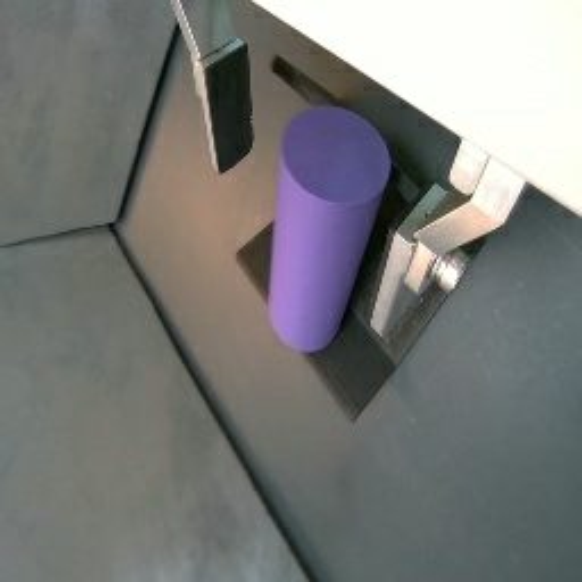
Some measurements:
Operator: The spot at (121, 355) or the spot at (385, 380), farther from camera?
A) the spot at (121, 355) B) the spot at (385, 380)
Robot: A)
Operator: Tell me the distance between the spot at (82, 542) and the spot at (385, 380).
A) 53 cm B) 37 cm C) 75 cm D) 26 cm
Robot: D)
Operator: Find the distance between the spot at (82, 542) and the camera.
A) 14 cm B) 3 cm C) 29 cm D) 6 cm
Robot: C)
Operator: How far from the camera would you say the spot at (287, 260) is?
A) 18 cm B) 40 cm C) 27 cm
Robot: A)
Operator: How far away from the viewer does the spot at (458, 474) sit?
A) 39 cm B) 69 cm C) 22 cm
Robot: C)
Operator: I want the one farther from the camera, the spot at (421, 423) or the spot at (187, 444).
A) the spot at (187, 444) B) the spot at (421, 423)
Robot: A)
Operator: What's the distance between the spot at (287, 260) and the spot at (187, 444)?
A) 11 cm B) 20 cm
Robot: B)
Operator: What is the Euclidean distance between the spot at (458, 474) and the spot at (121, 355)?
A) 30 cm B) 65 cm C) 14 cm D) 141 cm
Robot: A)
